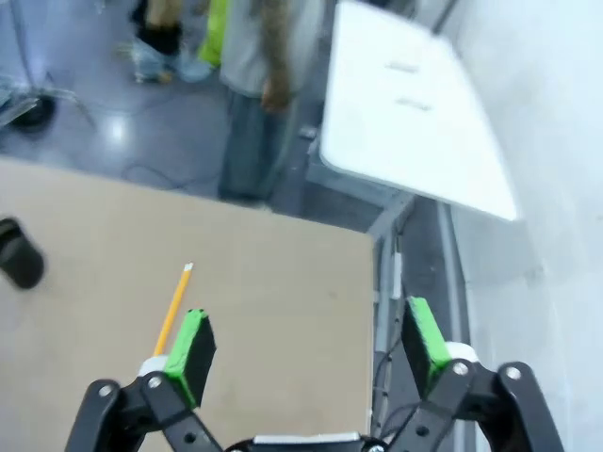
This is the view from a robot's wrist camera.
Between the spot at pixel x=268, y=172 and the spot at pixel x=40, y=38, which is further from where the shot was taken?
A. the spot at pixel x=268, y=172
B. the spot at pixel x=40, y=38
B
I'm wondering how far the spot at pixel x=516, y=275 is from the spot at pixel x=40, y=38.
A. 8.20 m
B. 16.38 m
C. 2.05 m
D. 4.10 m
D
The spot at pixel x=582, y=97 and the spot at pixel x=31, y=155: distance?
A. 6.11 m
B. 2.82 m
B
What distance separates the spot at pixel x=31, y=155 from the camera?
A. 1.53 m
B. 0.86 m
A
